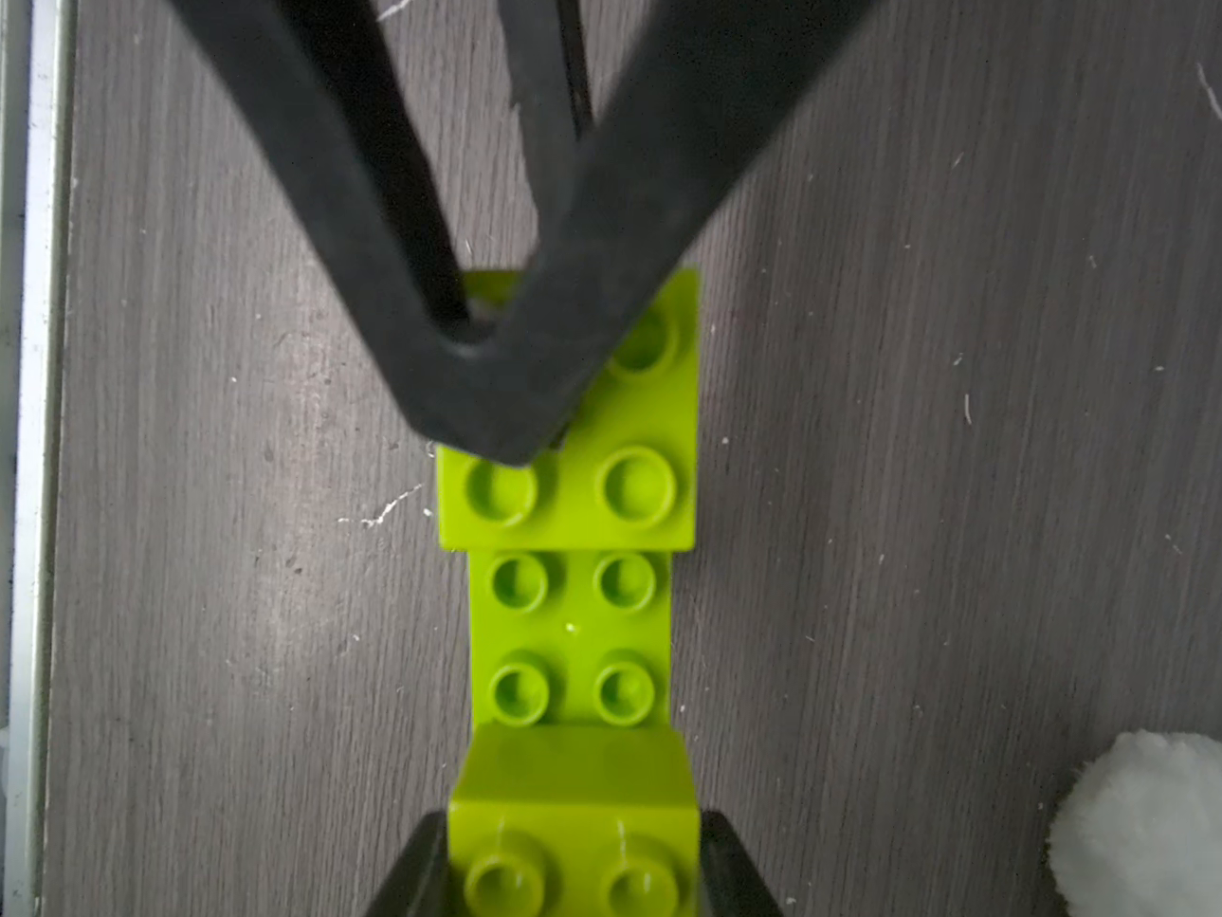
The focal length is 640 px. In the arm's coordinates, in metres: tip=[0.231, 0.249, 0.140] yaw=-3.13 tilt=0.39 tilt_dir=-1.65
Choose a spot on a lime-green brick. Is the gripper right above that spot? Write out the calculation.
Lime-green brick: at (571, 614)
Where the gripper would land: (576, 602)
Error right in the image ≈ -0.003 m
Error up in the image ≈ 0.032 m
Image right, in the arm's axes = (cos(yaw), sin(yaw)) = (cos(-3.13), sin(-3.13)) = (-1.000, -0.012)
Image up, in the arm's axes = (-sin(yaw), cos(yaw)) = (0.012, -1.000)
Move = error right × image right + error up × image up = -0.003 × (-1.000, -0.012) + 0.032 × (0.012, -1.000) = (0.003, -0.032) m
Target = tip + move = (0.231, 0.249) + (0.003, -0.032) = (0.234, 0.217) m
Distance to move = √(0.003² + (-0.032)²) = 0.032 m
Lined up (within 0.02 m)? 0.032 ≥ 0.02, so no
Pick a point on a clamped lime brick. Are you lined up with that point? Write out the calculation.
Clamped lime brick: at (602, 491)
Where the gripper would land: (576, 602)
Error right in the image ≈ 0.001 m
Error up in the image ≈ 0.050 m
Image right, in the arm's axes = (cos(yaw), sin(yaw)) = (cos(-3.13), sin(-3.13)) = (-1.000, -0.012)
Image up, in the arm's axes = (-sin(yaw), cos(yaw)) = (0.012, -1.000)
Move = error right × image right + error up × image up = 0.001 × (-1.000, -0.012) + 0.050 × (0.012, -1.000) = (0.000, -0.050) m
Target = tip + move = (0.231, 0.249) + (0.000, -0.050) = (0.231, 0.199) m
Distance to move = √(0.000² + (-0.050)²) = 0.050 m
Lined up (within 0.02 m)? 0.050 ≥ 0.02, so no
